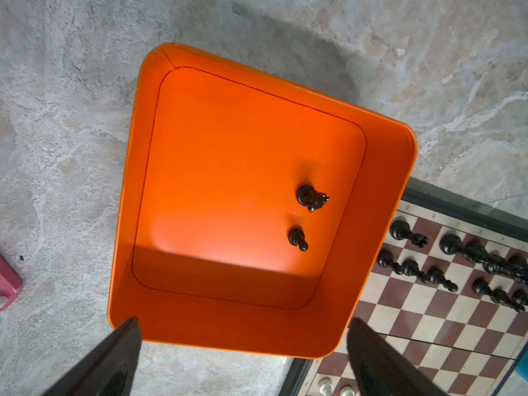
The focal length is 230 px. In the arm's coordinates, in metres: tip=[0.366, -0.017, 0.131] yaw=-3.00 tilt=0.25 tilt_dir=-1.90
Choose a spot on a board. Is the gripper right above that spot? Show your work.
Board: at (463, 338)
Going straight down, the gripper lands at: (225, 222)
Gap right in the picture: about 0.276 m
Gap up in the picture: about -0.142 m
Picture right, in the arm's axes = (cos(yaw), sin(yaw)) = (cos(-3.00), sin(-3.00)) = (-0.990, -0.141)
Picture up, in the arm's axes = (-sin(yaw), cos(yaw)) = (0.141, -0.990)
Move = gap right * picture right + gap up * picture up = 0.276 * (-0.990, -0.141) + (-0.142) * (0.141, -0.990) = (-0.293, 0.102) m
New position = tip + move = (0.366, -0.017) + (-0.293, 0.102) = (0.073, 0.085) m
Length of the move = sqrt((-0.293)^2 + 0.102^2) = 0.310 m
Lined up (within 0.02 m)? 0.310 >= 0.02, so no
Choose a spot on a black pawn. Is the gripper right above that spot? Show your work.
Black pawn: at (438, 278)
Going straight down, the gripper lands at: (225, 222)
Gap right in the picture: about 0.211 m
Gap up in the picture: about -0.057 m
Picture right, in the arm's axes = (cos(yaw), sin(yaw)) = (cos(-3.00), sin(-3.00)) = (-0.990, -0.141)
Picture up, in the arm's axes = (-sin(yaw), cos(yaw)) = (0.141, -0.990)
Move = gap right * picture right + gap up * picture up = 0.211 * (-0.990, -0.141) + (-0.057) * (0.141, -0.990) = (-0.217, 0.027) m
New position = tip + move = (0.366, -0.017) + (-0.217, 0.027) = (0.149, 0.010) m
Length of the move = sqrt((-0.217)^2 + 0.027^2) = 0.219 m
Lined up (within 0.02 m)? 0.219 >= 0.02, so no
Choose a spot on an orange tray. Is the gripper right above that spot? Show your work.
Orange tray: at (235, 136)
Going straight down, the gripper lands at: (225, 222)
Gap right in the picture: about 0.009 m
Gap up in the picture: about 0.071 m
Picture right, in the arm's axes = (cos(yaw), sin(yaw)) = (cos(-3.00), sin(-3.00)) = (-0.990, -0.141)
Picture up, in the arm's axes = (-sin(yaw), cos(yaw)) = (0.141, -0.990)
Move = gap right * picture right + gap up * picture up = 0.009 * (-0.990, -0.141) + 0.071 * (0.141, -0.990) = (0.001, -0.072) m
New position = tip + move = (0.366, -0.017) + (0.001, -0.072) = (0.367, -0.089) m
Length of the move = sqrt(0.001^2 + (-0.072)^2) = 0.072 m
Lined up (within 0.02 m)? 0.072 >= 0.02, so no
